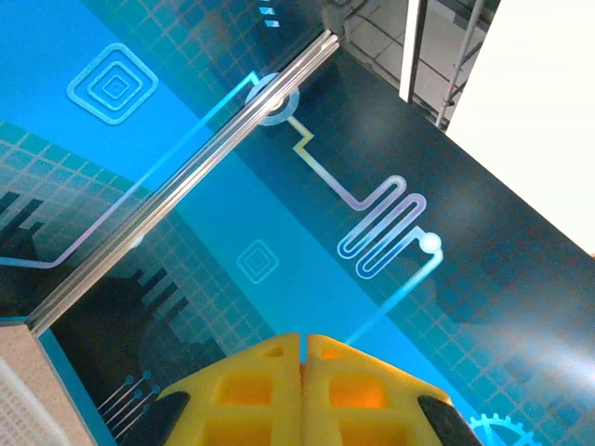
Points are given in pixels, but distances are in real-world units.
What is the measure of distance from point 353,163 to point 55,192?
0.564m

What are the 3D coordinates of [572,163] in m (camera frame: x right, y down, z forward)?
(1.561, -0.332, 2.033)

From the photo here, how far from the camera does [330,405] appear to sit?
0.201 feet

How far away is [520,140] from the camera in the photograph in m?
2.229

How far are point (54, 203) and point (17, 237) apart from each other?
0.090 m

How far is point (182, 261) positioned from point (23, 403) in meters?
0.360

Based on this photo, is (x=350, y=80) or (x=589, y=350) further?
(x=350, y=80)

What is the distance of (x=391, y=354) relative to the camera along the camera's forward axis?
675 millimetres

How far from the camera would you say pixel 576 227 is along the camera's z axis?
237.4cm

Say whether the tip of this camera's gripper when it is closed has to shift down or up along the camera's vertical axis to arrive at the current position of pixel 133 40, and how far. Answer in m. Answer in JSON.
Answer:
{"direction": "up", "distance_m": 0.304}

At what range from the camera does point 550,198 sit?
93.56 inches

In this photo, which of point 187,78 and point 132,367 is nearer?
point 187,78

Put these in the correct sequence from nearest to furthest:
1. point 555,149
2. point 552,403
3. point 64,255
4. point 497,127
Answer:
point 552,403, point 64,255, point 555,149, point 497,127

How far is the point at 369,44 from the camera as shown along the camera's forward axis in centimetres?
348.7

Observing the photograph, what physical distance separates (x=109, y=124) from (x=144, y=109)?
0.214 ft

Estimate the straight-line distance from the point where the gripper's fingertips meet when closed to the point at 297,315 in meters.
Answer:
0.654

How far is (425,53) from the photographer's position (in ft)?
9.614

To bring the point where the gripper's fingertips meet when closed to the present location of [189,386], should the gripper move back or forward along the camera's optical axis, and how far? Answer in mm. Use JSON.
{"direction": "back", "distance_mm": 27}

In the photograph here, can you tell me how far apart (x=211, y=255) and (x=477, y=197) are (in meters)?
0.556

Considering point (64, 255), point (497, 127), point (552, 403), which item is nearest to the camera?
point (552, 403)

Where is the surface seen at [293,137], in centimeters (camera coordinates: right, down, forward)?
(-0.9, -18.8, 79.8)

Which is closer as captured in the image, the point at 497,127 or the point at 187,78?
the point at 187,78

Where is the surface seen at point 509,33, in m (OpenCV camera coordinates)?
(1.047, -0.930, 1.764)

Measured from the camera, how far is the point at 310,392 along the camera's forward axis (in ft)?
0.211

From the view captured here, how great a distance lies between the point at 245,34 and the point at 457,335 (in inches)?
26.56

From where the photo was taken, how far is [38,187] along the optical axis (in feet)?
1.974

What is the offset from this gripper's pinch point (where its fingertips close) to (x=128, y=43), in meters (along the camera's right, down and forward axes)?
(-0.250, -0.299, 0.436)
